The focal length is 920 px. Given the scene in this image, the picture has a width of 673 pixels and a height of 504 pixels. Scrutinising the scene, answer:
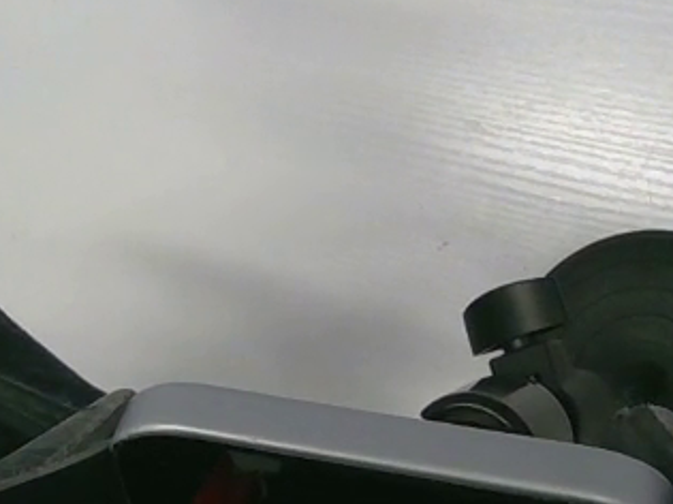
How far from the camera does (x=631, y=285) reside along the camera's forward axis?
0.334 m

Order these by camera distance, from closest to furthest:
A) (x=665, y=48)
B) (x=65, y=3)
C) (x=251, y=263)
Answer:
1. (x=665, y=48)
2. (x=251, y=263)
3. (x=65, y=3)

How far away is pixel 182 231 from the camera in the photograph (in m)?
0.450

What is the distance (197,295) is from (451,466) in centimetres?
34.8

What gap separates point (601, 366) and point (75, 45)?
0.314 m

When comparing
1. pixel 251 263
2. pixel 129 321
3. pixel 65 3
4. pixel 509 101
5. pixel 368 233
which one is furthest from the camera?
pixel 65 3

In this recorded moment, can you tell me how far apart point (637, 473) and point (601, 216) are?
259 millimetres

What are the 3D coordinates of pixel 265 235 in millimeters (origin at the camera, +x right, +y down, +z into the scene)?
(-31, -7, 427)

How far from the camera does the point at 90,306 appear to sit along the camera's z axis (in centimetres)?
47.5

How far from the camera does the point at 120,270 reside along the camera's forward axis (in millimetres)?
467

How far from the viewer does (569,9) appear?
1.197ft

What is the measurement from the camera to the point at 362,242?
403 mm

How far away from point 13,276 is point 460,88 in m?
0.263

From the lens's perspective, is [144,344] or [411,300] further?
[144,344]

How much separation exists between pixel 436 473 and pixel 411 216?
0.958ft

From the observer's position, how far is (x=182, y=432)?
4.33 inches

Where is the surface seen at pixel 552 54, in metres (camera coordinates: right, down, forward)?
(0.087, -0.079, 0.367)

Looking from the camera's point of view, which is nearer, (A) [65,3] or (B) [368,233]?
(B) [368,233]

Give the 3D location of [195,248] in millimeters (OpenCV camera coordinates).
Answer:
(-66, -1, 446)

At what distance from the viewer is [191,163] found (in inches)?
17.69

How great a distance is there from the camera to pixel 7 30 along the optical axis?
513 millimetres

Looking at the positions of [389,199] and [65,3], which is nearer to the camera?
[389,199]

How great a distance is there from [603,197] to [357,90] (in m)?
0.119
